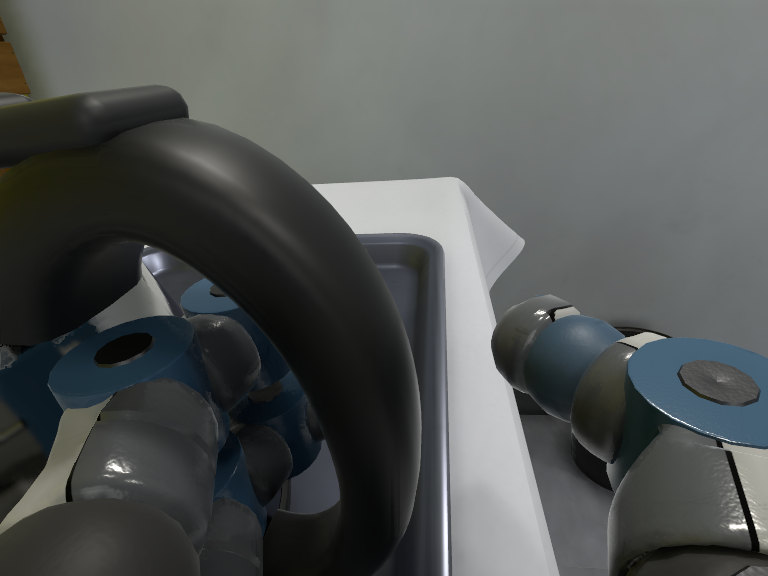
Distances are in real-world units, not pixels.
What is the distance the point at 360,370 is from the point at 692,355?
0.060m

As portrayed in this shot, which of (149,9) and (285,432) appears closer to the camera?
(285,432)

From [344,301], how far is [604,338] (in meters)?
0.057

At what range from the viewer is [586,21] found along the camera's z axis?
0.736m

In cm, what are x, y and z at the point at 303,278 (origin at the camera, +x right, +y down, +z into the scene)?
(-1.2, -0.1, 6.1)

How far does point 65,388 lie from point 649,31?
95.7cm

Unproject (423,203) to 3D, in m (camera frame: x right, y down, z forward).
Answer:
(0.040, -0.086, 0.432)

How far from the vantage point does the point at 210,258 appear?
60 millimetres

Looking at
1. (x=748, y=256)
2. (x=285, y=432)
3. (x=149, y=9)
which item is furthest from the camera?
(x=748, y=256)

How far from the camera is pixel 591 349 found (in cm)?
8.6

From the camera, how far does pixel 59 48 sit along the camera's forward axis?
833 millimetres

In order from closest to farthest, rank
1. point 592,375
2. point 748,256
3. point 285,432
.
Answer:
point 592,375, point 285,432, point 748,256

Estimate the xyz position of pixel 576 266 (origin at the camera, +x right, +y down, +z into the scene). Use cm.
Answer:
(43.4, -4.8, 95.6)

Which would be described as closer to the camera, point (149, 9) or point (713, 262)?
point (149, 9)

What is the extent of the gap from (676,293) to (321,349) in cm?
112.5

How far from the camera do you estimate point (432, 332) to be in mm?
206

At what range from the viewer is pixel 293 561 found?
11.2cm

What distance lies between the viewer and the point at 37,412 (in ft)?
0.261

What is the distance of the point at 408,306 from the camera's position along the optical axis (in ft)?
0.842

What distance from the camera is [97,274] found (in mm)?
76

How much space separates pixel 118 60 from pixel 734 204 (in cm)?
126.3

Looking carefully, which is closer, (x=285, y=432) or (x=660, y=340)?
(x=660, y=340)

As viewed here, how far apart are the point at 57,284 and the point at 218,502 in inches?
1.91
